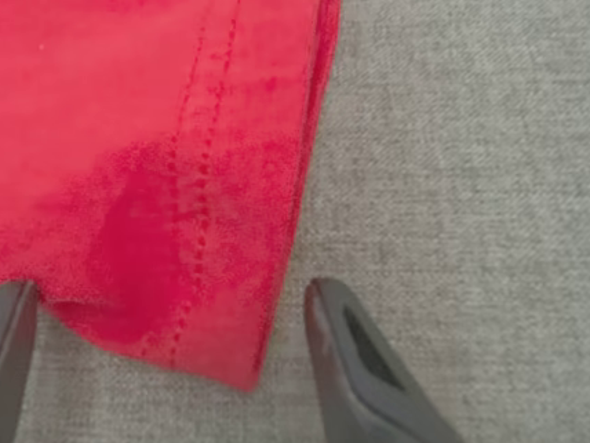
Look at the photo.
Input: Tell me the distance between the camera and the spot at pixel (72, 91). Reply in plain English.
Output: About 12.0 cm.
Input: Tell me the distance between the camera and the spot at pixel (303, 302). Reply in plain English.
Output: About 10.9 cm.
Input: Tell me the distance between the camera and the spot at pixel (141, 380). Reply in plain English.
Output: About 10.6 cm.
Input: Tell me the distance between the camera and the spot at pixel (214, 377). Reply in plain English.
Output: About 10.4 cm.
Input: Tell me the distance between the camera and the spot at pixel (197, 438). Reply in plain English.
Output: About 9.8 cm.
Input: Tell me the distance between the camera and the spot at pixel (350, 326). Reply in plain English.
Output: About 9.8 cm.
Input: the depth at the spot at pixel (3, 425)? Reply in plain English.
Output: Depth: 8.2 cm.
